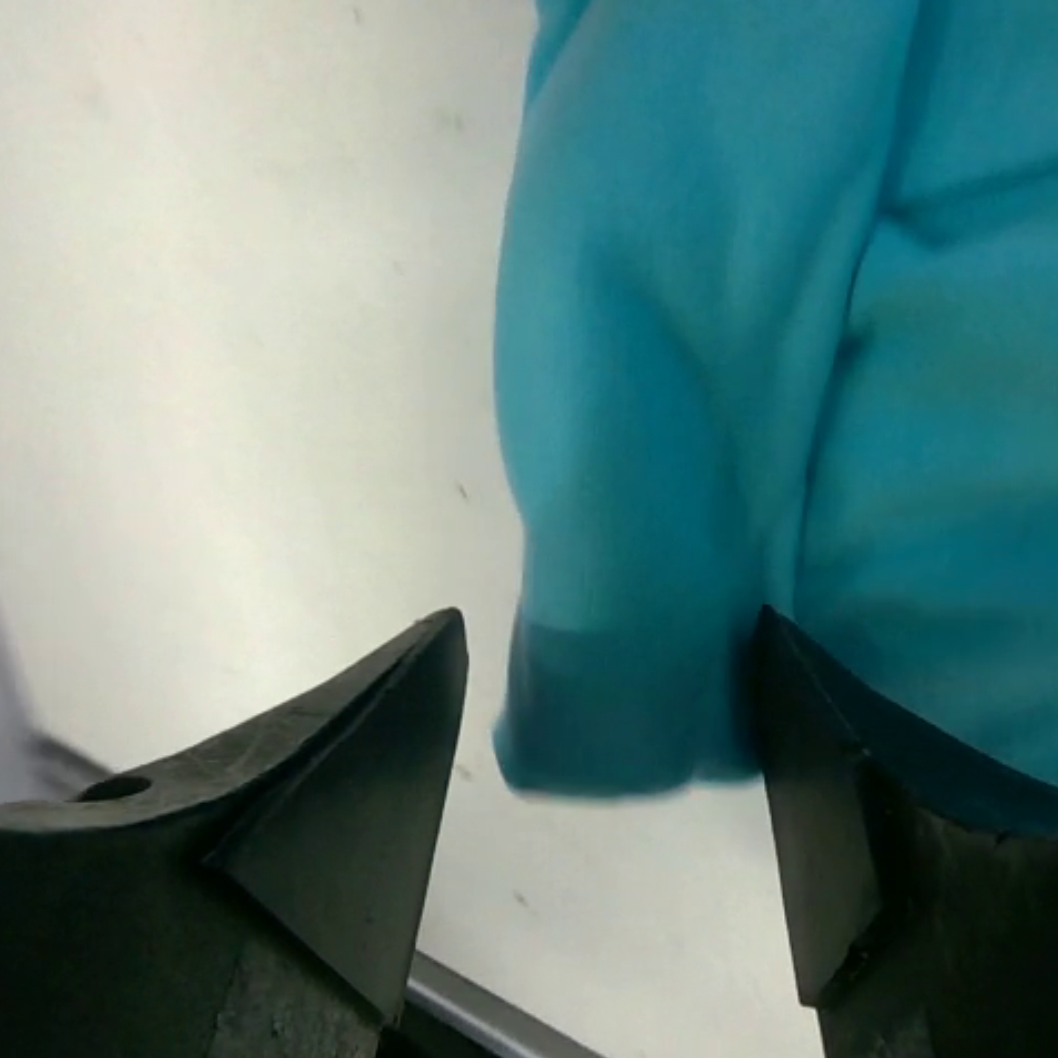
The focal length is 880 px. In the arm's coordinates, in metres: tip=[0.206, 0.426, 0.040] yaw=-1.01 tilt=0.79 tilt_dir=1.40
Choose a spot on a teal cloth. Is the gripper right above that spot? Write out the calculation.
Teal cloth: at (914, 316)
Where the gripper would land: (607, 637)
Gap right in the image ≈ 0.040 m
Gap up in the image ≈ 0.055 m
Image right, in the arm's axes = (cos(yaw), sin(yaw)) = (cos(-1.01), sin(-1.01)) = (0.532, -0.847)
Image up, in the arm's axes = (-sin(yaw), cos(yaw)) = (0.847, 0.532)
Move = gap right * image right + gap up * image up = 0.040 * (0.532, -0.847) + 0.055 * (0.847, 0.532) = (0.068, -0.005) m
New position = tip + move = (0.206, 0.426) + (0.068, -0.005) = (0.274, 0.421) m
Length of the move = sqrt(0.068^2 + (-0.005)^2) = 0.068 m
Lined up (within 0.02 m)? 0.068 >= 0.02, so no
